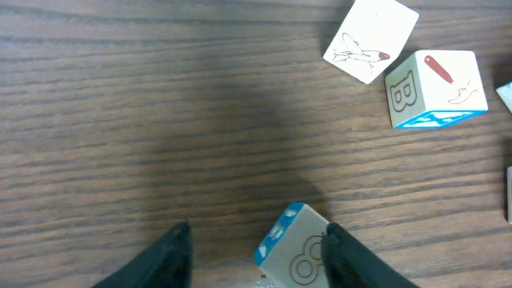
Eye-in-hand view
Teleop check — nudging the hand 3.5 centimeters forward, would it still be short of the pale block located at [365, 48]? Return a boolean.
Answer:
true
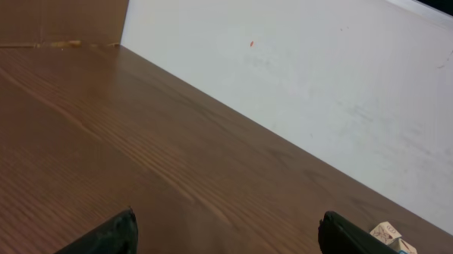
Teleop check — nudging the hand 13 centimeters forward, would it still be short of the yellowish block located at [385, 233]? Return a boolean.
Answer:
true
